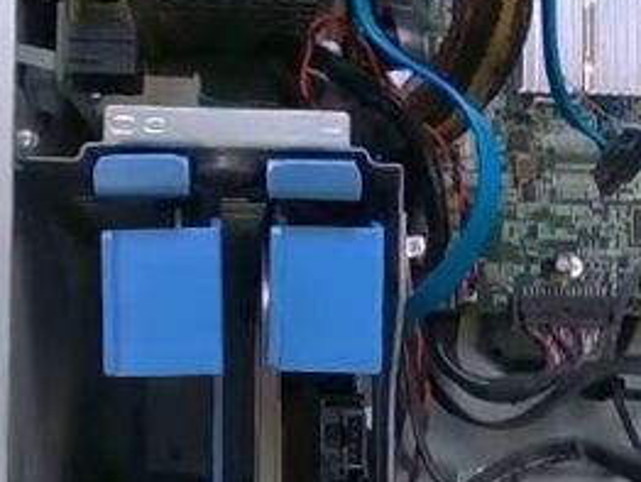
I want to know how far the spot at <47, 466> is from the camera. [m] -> Roughly 0.204 metres.
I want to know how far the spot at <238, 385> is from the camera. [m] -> Roughly 0.191 metres.
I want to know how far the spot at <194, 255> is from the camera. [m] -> Roughly 0.173 metres.
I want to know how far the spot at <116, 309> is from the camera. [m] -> Roughly 0.170 metres.
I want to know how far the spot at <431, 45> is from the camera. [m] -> Roughly 0.319 metres.
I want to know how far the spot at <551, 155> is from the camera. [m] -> Roughly 0.320 metres.
